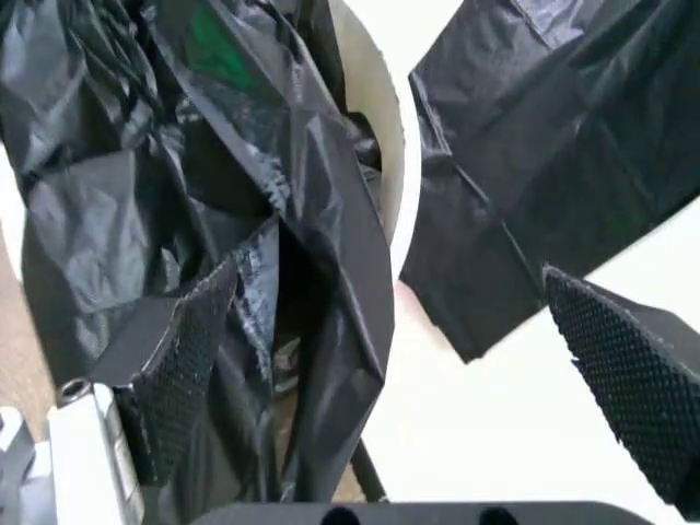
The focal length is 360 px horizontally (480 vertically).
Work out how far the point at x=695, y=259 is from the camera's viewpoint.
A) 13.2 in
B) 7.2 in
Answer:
A) 13.2 in
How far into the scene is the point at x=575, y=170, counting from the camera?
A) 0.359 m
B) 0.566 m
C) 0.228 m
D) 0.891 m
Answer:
A) 0.359 m
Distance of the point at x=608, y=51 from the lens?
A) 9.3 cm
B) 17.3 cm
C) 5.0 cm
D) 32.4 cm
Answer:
D) 32.4 cm
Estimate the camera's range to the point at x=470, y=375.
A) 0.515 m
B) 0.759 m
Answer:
A) 0.515 m
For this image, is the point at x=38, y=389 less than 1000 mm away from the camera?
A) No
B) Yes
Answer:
B) Yes
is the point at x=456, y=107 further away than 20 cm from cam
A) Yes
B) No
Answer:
A) Yes
